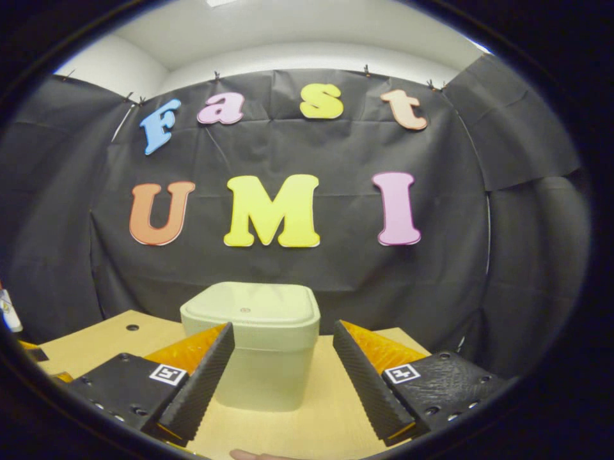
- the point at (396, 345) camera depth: 98 millimeters
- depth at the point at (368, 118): 730 millimeters
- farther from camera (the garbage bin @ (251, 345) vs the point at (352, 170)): the point at (352, 170)
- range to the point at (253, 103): 744 millimeters
